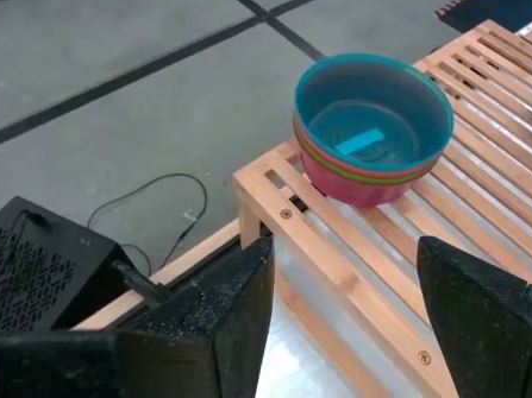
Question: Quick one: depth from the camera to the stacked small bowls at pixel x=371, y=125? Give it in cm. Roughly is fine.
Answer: ~33 cm

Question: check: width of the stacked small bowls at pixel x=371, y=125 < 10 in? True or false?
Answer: true

